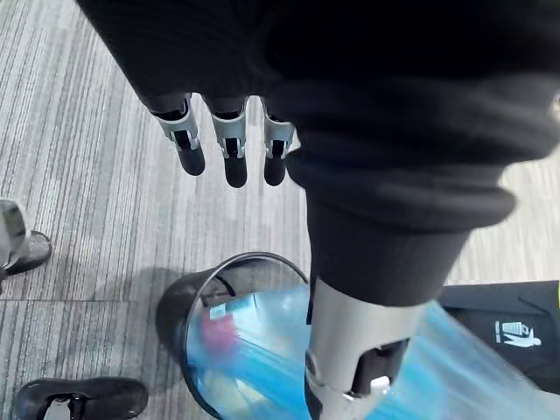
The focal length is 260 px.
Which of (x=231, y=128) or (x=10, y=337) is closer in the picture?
(x=231, y=128)

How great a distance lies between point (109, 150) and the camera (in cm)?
49.8

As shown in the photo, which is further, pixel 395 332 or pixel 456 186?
pixel 395 332

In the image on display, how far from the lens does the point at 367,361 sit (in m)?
0.088

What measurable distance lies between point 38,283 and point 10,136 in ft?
0.800

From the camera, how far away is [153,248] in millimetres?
512

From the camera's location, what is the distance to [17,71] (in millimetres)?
441

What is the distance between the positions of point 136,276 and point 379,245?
530 mm

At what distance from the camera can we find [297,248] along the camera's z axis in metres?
0.704

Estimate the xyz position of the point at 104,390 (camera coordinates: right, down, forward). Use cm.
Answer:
(-29.8, 28.1, 43.2)

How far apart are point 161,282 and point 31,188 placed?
0.848 ft

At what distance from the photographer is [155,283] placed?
1.661 feet

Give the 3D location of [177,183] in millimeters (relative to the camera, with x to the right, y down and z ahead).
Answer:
(-229, -75, 553)

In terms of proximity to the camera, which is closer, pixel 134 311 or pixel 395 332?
pixel 395 332

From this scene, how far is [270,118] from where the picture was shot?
0.121m

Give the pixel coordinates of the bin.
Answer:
[186, 307]

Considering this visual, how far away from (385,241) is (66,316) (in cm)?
55.2

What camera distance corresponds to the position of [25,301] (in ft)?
1.333

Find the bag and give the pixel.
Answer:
[263,349]
